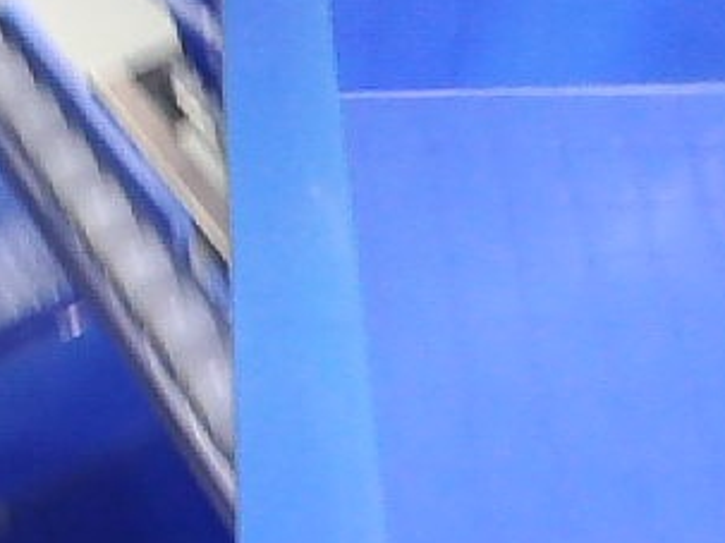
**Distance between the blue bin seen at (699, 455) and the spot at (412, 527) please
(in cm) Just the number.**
7.4

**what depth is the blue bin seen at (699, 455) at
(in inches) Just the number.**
11.7

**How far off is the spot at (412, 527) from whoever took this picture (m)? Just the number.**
0.293

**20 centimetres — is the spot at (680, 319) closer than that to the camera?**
No

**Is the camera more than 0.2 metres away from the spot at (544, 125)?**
Yes

